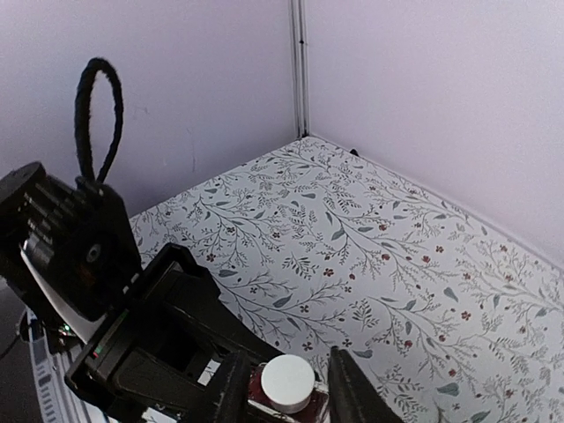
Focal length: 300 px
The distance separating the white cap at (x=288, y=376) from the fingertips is 2 cm.
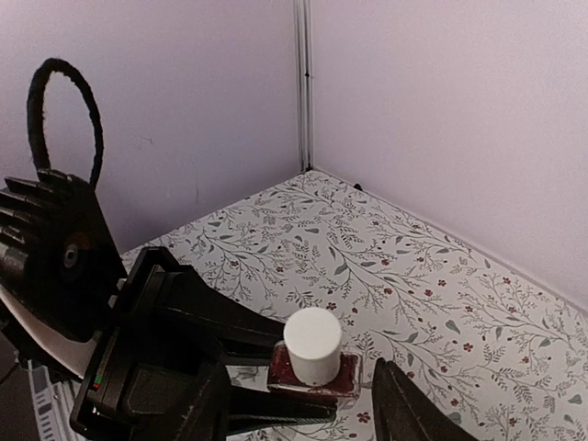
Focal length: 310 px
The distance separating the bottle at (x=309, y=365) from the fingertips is 2 cm.
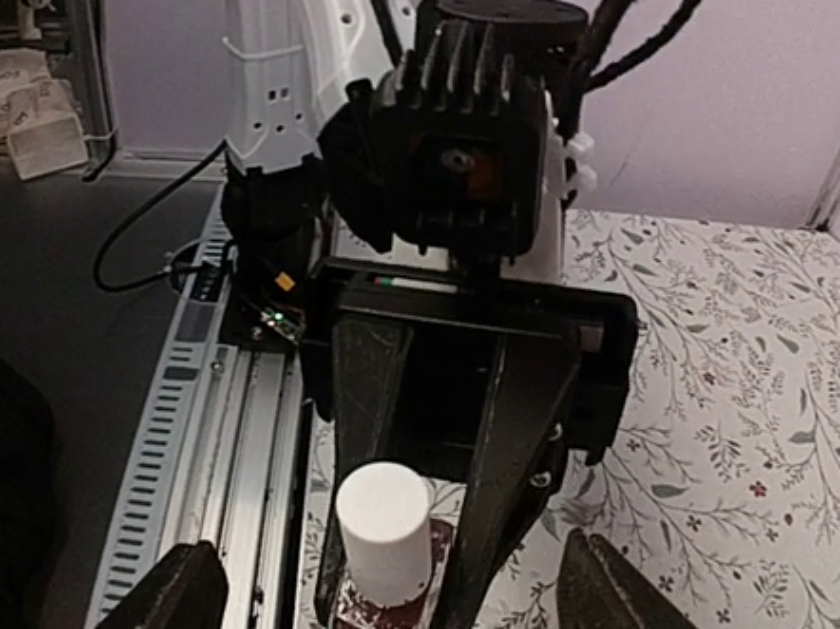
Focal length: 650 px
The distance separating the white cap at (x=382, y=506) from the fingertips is 1 cm.
